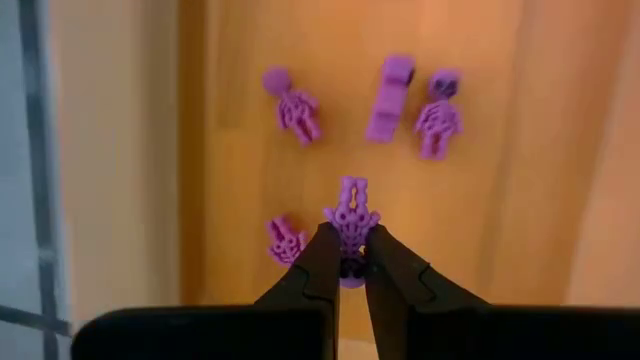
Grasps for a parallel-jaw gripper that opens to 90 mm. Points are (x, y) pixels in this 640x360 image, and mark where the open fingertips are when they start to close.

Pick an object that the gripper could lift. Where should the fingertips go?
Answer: [[429, 188], [446, 38]]

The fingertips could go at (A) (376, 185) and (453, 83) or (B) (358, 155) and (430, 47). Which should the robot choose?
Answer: B

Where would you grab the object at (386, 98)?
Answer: [[360, 171], [424, 26]]

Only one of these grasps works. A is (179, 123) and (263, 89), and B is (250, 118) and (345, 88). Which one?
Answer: B

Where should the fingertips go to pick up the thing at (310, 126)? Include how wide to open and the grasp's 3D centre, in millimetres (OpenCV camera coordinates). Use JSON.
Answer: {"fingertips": [[257, 123], [341, 87]], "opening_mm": 40, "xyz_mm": [-11, -34, 141]}

